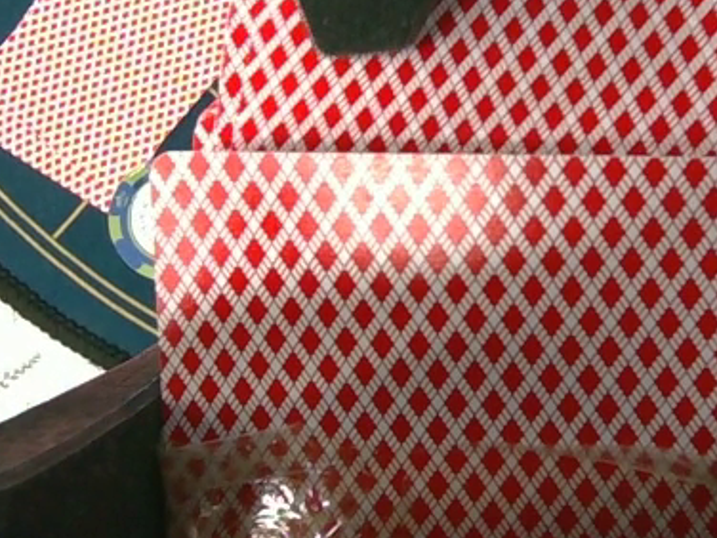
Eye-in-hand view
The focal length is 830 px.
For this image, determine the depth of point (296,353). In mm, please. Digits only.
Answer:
92
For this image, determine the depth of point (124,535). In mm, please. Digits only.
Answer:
88
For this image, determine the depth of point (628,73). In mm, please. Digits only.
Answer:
87
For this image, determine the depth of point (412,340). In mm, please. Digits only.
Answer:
89
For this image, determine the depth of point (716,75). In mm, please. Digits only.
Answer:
85
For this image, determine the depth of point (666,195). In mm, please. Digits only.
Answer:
83
